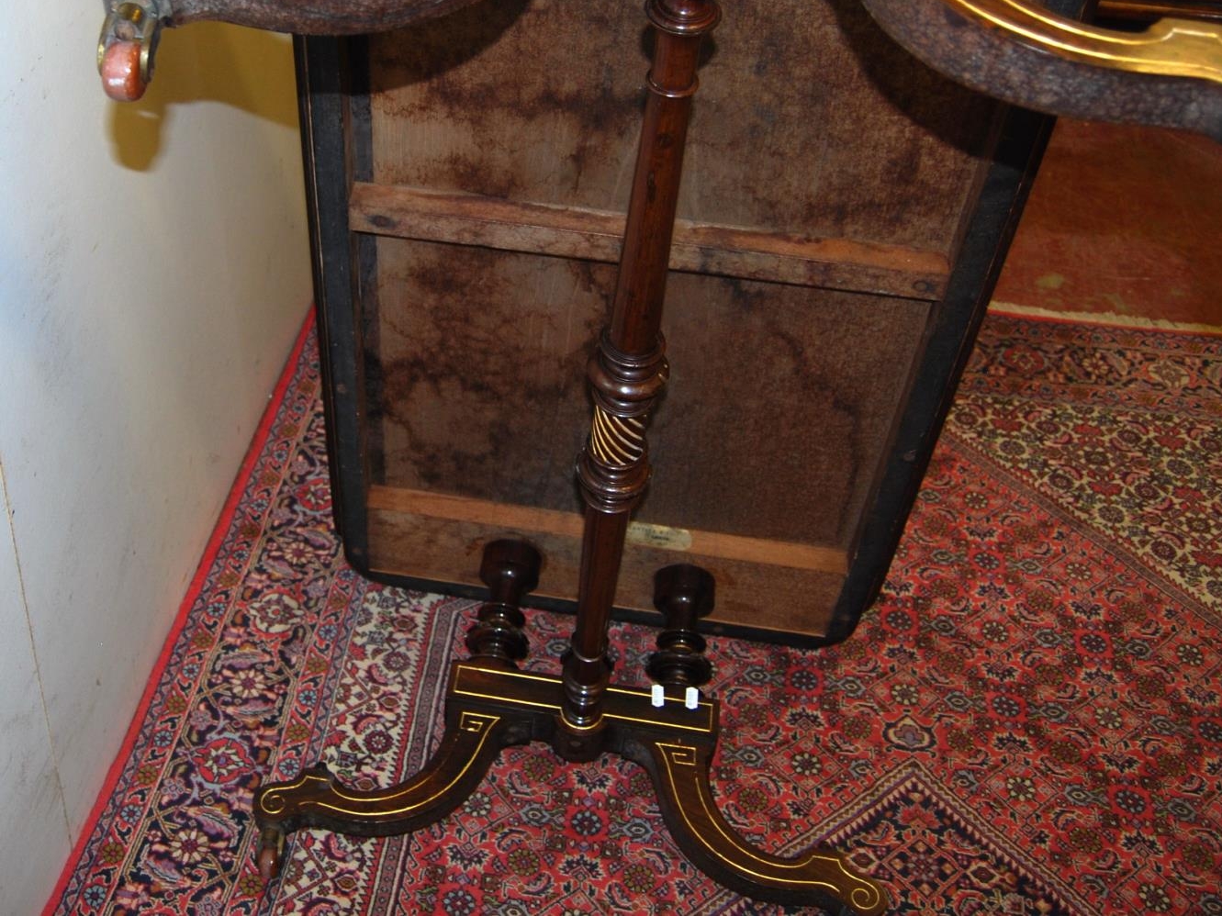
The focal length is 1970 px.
The depth of the curved table leg at pixel [386, 802] is 1.94 m.
Measured from the camera, the spot at [953, 516] is 2.48 m away.
Seen from the camera, the spot at [925, 590] lies at a depth of 2.36 m.
The depth of the spot at [715, 512] is 2.18 m.
